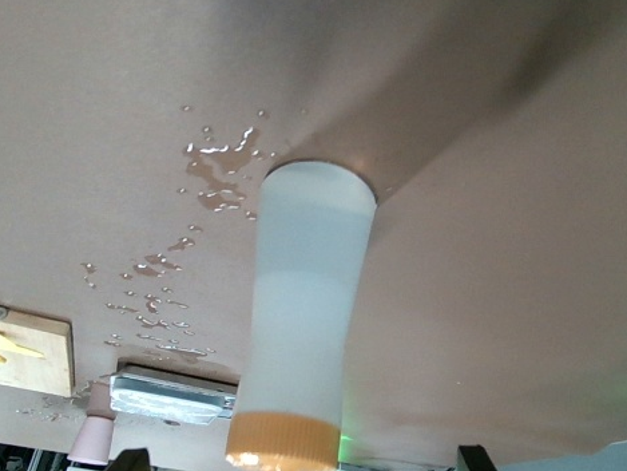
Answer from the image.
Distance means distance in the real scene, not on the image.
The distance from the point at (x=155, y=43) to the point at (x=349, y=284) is 5.8 inches.
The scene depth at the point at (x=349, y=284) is 10.8 inches.
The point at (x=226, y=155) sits 11.9 inches from the camera.
